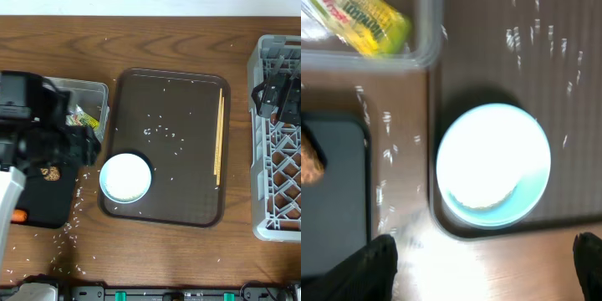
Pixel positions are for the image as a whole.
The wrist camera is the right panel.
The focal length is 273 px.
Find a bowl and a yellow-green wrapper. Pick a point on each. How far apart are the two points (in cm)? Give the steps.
Bowl: pixel (492, 165), depth ≈ 30.6 cm
Yellow-green wrapper: pixel (363, 25), depth ≈ 25.5 cm
Gap across the image ≈ 18.3 cm
Depth gap = 30.6 − 25.5 = 5.1 cm
Distance = √(gap across the image² + depth gap²) = √(18.3² + 5.1²) = 19.0 cm
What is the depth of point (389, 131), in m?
0.283
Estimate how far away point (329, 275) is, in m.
0.064
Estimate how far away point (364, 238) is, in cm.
28.5
